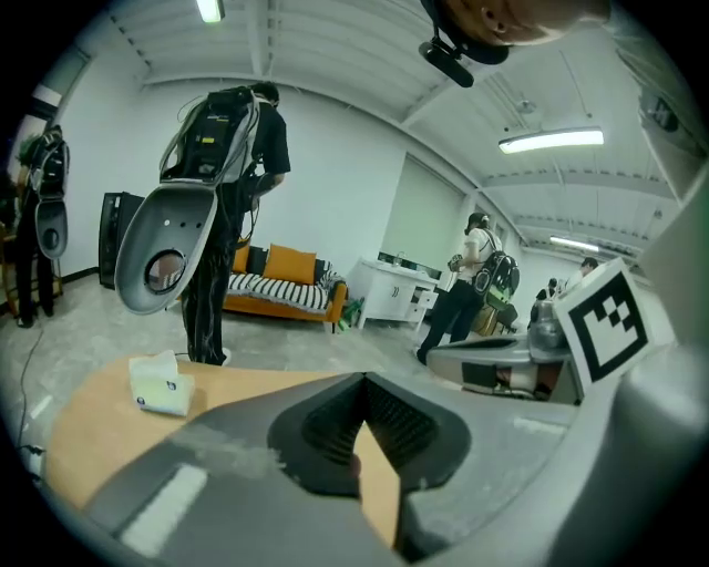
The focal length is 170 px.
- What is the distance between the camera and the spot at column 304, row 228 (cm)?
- 180.7 centimetres
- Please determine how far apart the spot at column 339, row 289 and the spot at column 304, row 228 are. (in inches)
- 35.1 inches
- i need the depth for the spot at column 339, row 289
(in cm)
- 148.1 centimetres
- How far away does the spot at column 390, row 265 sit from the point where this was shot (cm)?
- 216.3 centimetres
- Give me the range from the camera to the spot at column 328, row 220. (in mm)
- 1872 millimetres
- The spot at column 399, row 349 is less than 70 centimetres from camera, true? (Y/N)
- N
